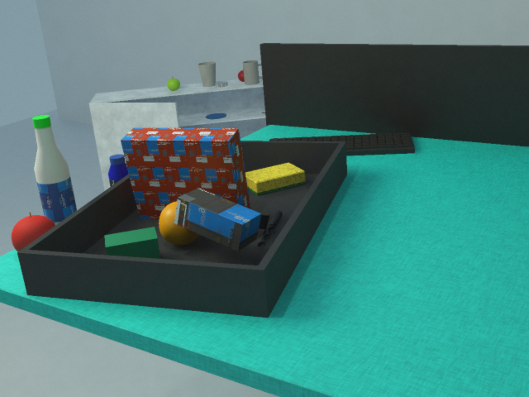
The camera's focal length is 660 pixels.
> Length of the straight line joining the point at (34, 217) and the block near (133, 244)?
8.3 inches
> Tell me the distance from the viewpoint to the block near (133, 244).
42.5 inches
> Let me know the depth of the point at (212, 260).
43.5 inches
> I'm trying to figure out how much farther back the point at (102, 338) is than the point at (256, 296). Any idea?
66.0 inches
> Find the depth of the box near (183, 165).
47.8 inches
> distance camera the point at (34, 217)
45.8 inches
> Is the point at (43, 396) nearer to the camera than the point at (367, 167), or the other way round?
the point at (367, 167)
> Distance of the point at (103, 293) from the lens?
39.5 inches
